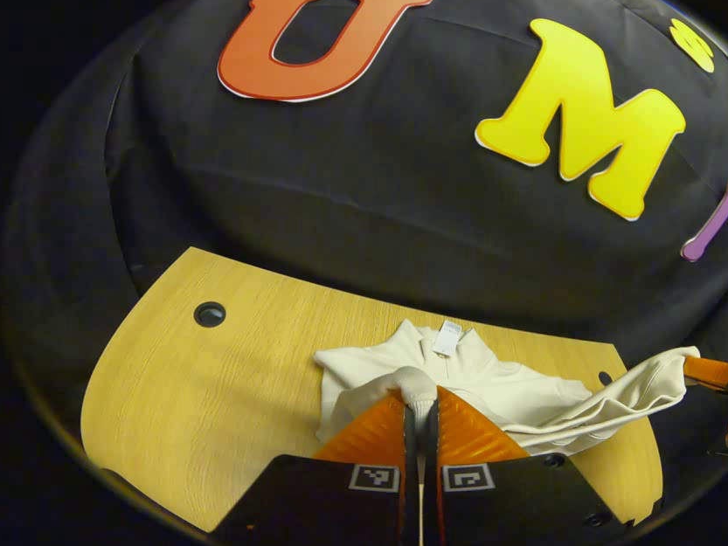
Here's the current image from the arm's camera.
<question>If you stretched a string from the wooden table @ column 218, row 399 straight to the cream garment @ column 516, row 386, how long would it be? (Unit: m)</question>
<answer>Just about 0.467 m.</answer>
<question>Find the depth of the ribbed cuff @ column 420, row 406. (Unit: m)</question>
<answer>It's 0.114 m away.</answer>
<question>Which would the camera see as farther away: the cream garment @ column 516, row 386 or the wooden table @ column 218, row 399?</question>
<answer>The cream garment is the farther one.</answer>
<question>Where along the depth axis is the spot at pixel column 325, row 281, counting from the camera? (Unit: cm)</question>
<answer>Somewhere near 52.9 cm.</answer>
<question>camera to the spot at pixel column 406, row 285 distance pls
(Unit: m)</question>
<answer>Depth: 0.510 m.</answer>
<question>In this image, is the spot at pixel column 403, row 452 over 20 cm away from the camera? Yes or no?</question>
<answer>no</answer>
